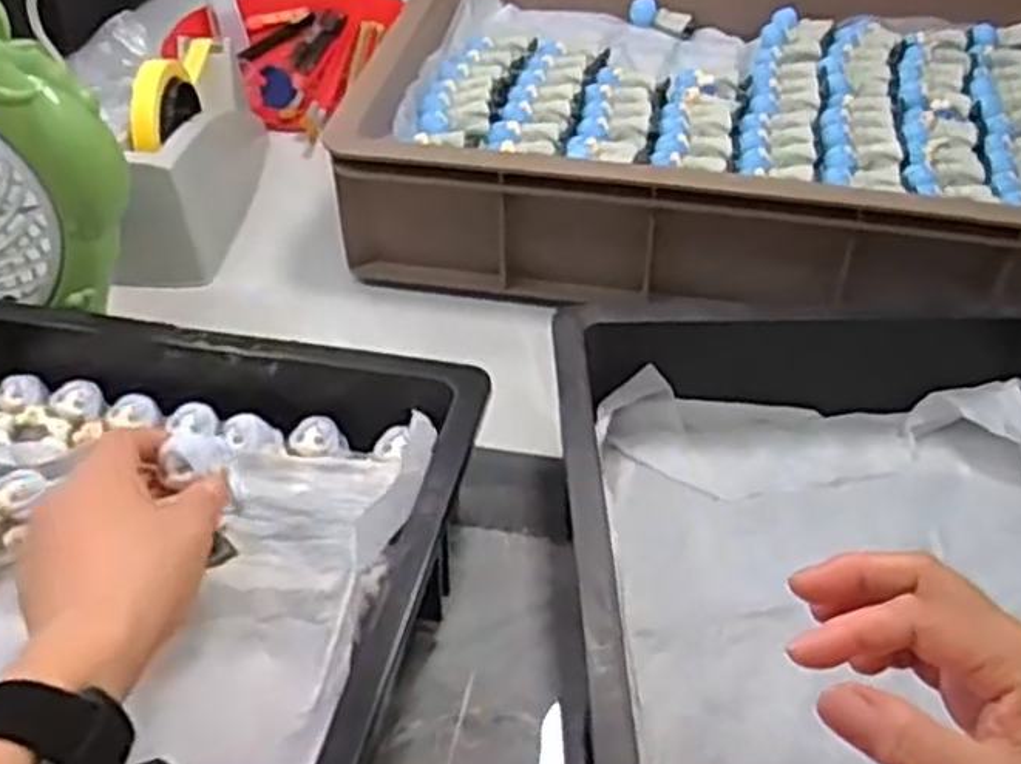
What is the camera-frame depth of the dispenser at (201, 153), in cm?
75.5
